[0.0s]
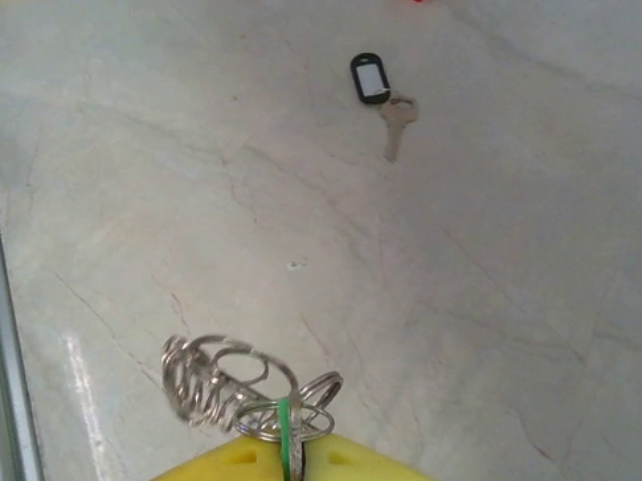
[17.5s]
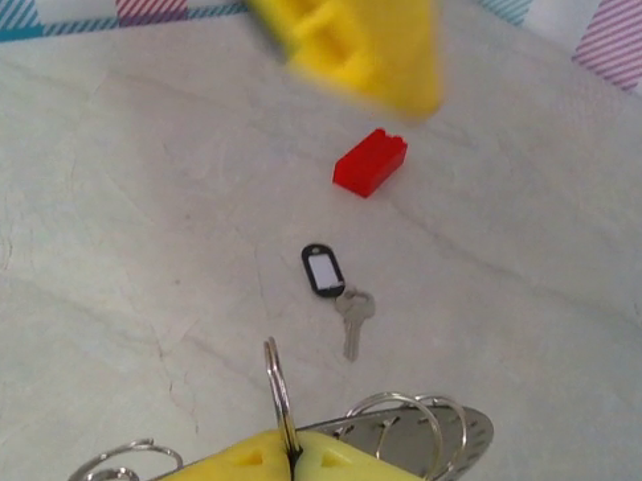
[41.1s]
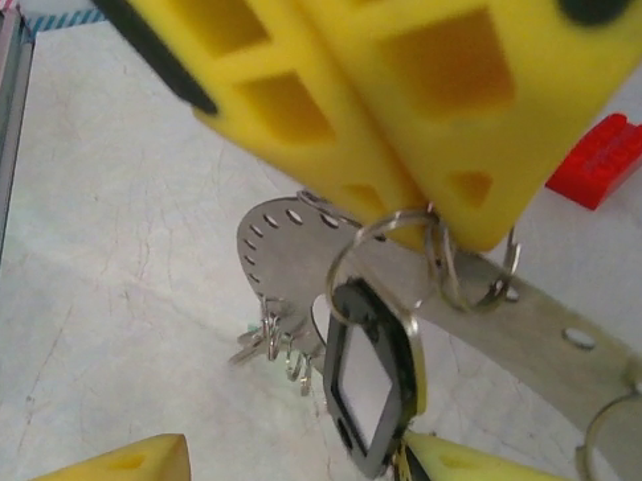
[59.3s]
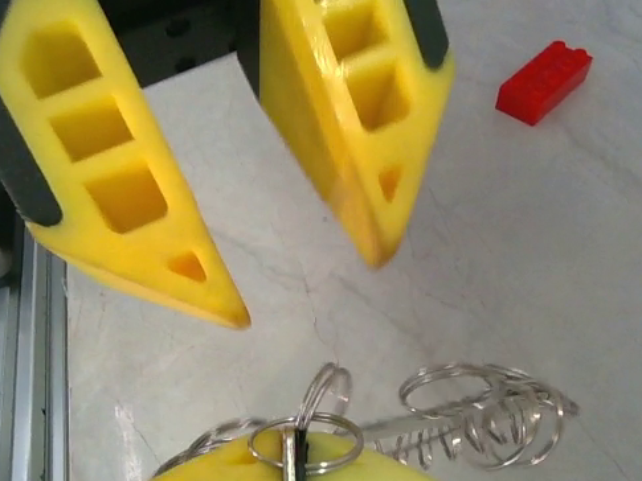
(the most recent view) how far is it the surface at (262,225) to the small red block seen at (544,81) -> About 21.6 centimeters.
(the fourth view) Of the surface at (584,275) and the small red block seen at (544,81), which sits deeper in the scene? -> The small red block seen at (544,81).
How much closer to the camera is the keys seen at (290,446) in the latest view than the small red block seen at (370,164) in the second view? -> 32.7 centimeters.
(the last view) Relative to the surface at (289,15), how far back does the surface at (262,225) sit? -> About 24.8 centimeters.
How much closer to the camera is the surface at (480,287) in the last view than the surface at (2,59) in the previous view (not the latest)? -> 13.5 centimeters.
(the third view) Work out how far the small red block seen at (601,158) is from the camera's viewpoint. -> About 30.7 centimeters.
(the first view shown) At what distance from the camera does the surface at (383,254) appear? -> About 30.6 centimeters.
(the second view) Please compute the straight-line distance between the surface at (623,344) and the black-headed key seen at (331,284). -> About 18.7 centimeters.
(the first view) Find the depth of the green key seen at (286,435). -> About 8.2 centimeters.
